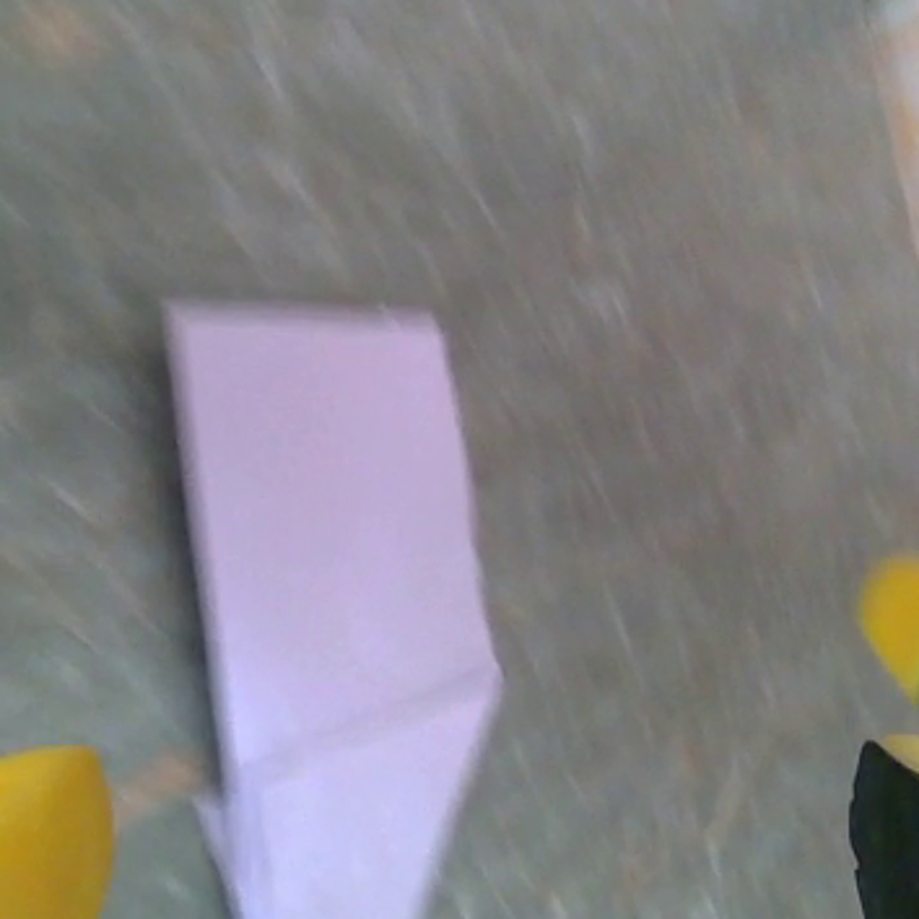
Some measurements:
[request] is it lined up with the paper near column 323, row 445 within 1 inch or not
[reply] No.
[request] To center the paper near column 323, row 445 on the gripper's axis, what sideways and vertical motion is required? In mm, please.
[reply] The alignment correction needed for the paper near column 323, row 445 in gripper coordinates is 39 millimetres to the left and 49 millimetres down.
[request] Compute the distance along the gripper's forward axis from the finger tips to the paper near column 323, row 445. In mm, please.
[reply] The axial distance from the jaws to the paper near column 323, row 445 is 163 millimetres.
